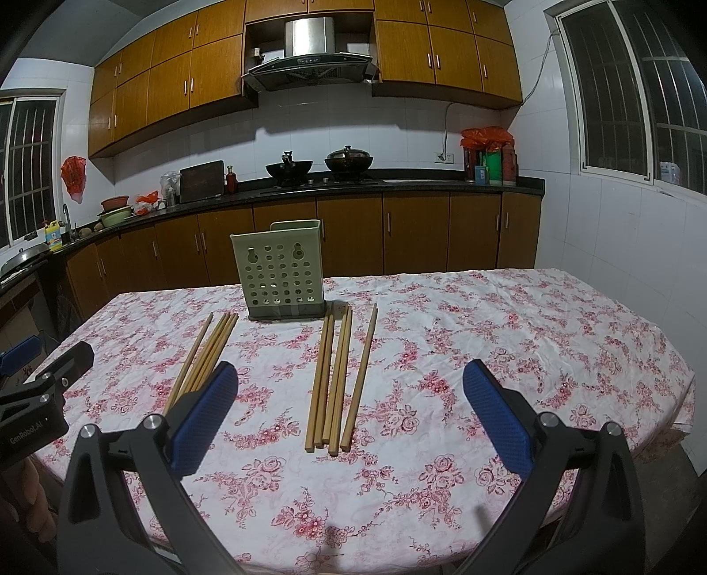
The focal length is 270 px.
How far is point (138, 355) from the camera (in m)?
0.321
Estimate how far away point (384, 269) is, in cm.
165.7
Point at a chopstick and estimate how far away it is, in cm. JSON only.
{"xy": [374, 314], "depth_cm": 42.1}
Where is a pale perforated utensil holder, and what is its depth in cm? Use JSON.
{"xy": [278, 262], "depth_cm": 38.6}
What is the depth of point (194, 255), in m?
1.540
